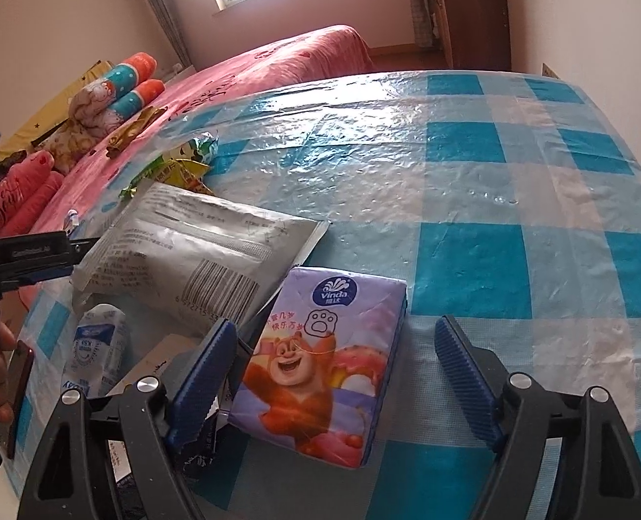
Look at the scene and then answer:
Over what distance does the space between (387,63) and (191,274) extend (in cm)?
234.9

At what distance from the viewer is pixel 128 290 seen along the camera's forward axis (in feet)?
0.46

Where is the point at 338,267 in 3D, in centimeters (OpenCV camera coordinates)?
(1.0, 0.4, 15.8)

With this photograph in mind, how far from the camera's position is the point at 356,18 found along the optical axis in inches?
74.11

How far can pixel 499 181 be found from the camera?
0.16 m

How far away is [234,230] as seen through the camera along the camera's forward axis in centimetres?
15.3

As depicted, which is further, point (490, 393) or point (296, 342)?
point (296, 342)

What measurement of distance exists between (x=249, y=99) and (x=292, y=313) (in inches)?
14.38

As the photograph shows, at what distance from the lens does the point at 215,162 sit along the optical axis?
27.7 cm

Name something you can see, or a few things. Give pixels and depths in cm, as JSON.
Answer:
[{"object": "checked bench", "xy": [474, 261], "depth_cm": 13.5}, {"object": "purple tissue pack", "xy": [324, 359], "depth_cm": 10.2}]

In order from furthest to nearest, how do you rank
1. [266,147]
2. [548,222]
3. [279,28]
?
[279,28]
[266,147]
[548,222]

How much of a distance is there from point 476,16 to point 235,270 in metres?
1.54

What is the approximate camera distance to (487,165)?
17.1cm

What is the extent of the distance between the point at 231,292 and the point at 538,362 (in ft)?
0.45

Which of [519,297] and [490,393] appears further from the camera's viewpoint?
[519,297]

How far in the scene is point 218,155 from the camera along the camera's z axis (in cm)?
28.7

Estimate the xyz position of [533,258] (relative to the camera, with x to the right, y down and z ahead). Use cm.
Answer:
(10.6, 0.0, 12.5)

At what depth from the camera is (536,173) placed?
0.506 feet
